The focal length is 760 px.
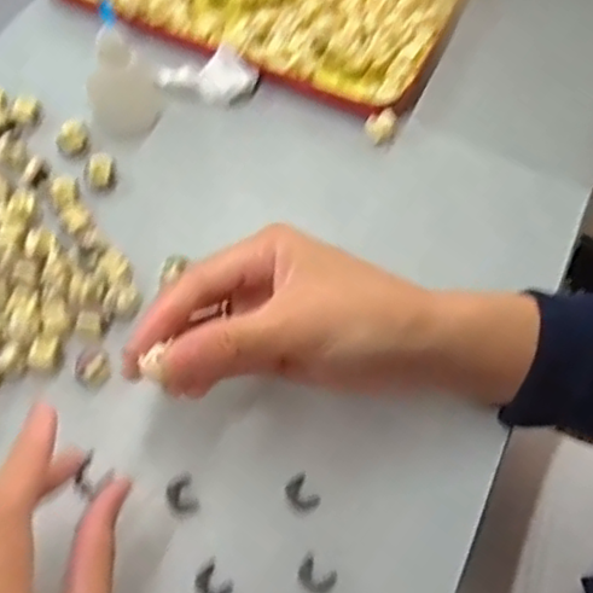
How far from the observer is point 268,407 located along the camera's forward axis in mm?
363

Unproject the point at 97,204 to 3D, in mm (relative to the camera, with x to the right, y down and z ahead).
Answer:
(-110, -51, 414)

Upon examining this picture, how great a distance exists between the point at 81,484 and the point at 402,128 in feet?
0.89

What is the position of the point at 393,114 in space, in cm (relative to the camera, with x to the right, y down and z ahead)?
(5.5, -10.5, 43.7)

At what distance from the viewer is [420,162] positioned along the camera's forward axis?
437 mm

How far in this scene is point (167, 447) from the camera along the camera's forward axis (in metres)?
0.35

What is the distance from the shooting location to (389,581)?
0.33 metres

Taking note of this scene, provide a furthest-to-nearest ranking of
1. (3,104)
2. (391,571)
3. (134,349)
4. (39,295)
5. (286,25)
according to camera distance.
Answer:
(286,25), (3,104), (39,295), (391,571), (134,349)

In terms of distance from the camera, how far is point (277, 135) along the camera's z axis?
0.45 m

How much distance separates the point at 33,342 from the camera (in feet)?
1.18

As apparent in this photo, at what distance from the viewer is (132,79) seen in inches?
15.66

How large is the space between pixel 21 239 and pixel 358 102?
0.666 ft

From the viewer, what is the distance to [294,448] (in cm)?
35.6

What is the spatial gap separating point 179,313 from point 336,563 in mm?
131

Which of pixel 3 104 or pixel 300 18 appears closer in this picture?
pixel 3 104

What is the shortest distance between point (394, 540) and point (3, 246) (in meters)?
0.24

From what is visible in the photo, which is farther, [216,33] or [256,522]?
[216,33]

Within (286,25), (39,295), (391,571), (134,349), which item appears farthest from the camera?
(286,25)

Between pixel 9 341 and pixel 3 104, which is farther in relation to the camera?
pixel 3 104

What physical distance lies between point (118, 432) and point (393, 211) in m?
0.19

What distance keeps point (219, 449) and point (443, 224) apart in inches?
7.06

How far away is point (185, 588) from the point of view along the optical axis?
32.5 cm

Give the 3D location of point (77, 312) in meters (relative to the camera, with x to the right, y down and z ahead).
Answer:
(-0.108, 0.008, 0.370)
